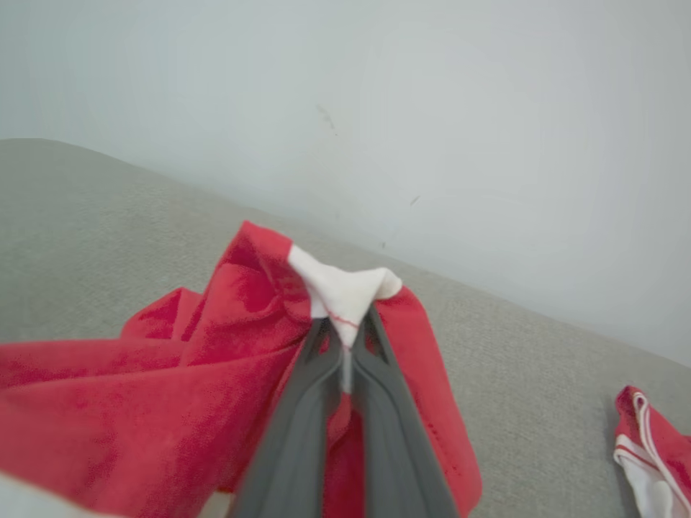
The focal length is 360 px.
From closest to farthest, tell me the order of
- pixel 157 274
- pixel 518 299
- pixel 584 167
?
pixel 157 274 < pixel 584 167 < pixel 518 299

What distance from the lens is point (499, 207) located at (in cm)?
47.7

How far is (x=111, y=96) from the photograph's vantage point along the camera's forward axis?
675 millimetres

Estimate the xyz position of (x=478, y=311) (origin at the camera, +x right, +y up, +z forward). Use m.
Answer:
(0.124, -0.049, 0.330)

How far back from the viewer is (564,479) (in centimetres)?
20.6

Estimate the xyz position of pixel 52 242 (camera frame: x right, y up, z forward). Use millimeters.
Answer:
(-250, 14, 302)

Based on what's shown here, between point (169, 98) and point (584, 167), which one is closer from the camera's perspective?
point (584, 167)

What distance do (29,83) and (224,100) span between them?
0.547 metres

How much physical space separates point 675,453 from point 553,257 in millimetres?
306

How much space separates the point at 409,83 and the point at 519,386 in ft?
1.219

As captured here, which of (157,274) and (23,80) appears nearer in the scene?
(157,274)

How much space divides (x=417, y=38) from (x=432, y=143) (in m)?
0.125

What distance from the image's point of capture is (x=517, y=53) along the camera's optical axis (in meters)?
0.386

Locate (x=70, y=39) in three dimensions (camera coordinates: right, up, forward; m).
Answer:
(-0.513, 0.410, 0.650)

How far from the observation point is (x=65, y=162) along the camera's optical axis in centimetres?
45.8

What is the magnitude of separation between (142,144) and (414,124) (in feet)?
1.794

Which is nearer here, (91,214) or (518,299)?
(91,214)

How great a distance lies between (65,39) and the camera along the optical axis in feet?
2.143

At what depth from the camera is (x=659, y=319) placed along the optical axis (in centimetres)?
45.9

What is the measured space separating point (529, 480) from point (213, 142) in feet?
2.081

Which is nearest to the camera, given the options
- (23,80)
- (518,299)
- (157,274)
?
(157,274)

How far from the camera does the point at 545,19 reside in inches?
14.24

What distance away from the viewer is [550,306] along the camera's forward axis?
0.516m
